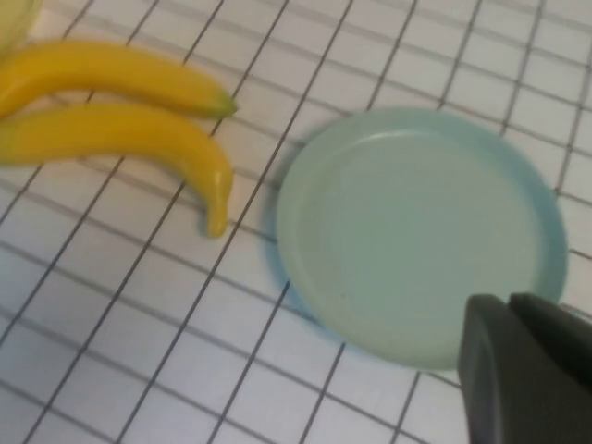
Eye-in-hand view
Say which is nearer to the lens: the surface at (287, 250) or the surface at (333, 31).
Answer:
I'd say the surface at (287, 250).
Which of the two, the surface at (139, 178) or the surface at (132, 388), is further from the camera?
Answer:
The surface at (139, 178), by depth.
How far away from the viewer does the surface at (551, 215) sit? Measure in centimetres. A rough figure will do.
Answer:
That's 39 cm.
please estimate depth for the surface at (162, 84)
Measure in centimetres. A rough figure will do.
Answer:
Around 42 cm.
